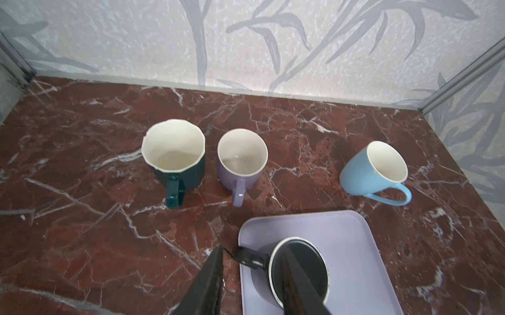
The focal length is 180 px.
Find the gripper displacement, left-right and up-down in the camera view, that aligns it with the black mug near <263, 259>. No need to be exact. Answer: 2 centimetres to the right; 12 centimetres down
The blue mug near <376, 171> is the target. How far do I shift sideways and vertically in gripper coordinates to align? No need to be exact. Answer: 22 centimetres to the right; 8 centimetres down
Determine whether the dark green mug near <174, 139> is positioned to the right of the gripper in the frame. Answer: no
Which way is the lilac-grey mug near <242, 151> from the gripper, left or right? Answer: left
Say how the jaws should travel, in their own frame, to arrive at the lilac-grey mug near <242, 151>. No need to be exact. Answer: 2 centimetres to the left; 7 centimetres down; 26 centimetres forward
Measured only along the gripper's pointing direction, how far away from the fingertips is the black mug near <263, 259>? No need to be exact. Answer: roughly 8 centimetres
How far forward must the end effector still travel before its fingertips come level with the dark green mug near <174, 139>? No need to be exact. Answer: roughly 20 centimetres
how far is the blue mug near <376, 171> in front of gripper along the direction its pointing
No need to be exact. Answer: roughly 21 centimetres
